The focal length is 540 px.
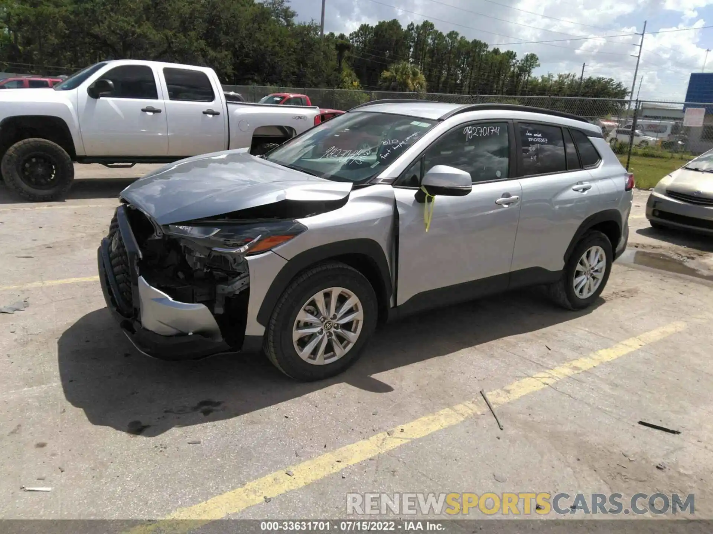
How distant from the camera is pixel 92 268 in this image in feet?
17.9

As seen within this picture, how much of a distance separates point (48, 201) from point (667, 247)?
9.34 metres

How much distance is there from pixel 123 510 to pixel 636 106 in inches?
577

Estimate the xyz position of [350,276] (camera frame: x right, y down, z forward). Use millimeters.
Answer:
(-41, 63, 3445)

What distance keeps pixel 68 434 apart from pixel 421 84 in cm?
5717

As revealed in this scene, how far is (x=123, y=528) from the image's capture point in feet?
7.64

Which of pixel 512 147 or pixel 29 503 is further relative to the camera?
pixel 512 147

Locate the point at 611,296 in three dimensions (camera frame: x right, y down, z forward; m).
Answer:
(2.71, 0.31, 5.75)

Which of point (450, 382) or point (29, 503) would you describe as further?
point (450, 382)

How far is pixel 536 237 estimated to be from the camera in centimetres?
443

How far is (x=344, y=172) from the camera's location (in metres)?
3.76

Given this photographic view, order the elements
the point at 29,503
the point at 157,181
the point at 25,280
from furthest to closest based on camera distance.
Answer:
the point at 25,280 → the point at 157,181 → the point at 29,503

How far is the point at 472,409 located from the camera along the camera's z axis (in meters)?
3.43

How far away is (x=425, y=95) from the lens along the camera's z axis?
21062mm

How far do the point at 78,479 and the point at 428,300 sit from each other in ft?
7.96

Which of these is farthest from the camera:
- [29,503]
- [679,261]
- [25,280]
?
[679,261]

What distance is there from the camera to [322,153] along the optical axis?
420 centimetres

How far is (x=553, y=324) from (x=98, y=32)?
42810mm

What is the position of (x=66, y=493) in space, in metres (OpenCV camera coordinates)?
(-1.34, 1.05, 2.50)

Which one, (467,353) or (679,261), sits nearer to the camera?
(467,353)

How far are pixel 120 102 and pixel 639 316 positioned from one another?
7767mm

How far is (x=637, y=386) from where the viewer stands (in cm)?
387

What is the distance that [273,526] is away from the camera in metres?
2.42
